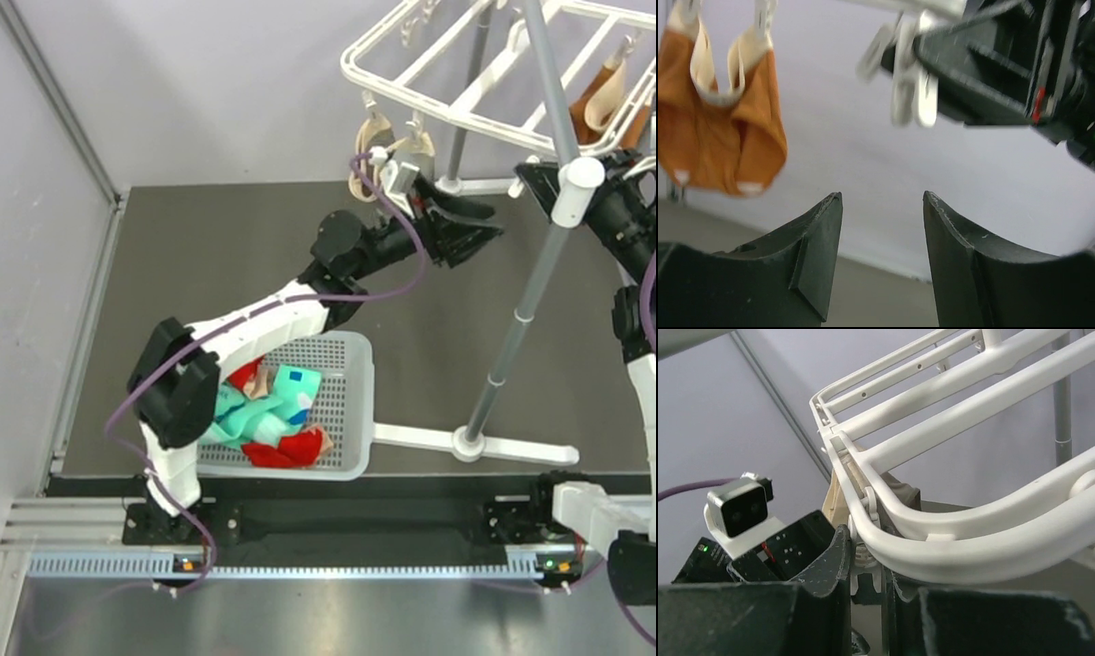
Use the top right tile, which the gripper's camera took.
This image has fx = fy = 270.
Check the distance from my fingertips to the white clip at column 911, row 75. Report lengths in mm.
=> Looks like 67 millimetres.
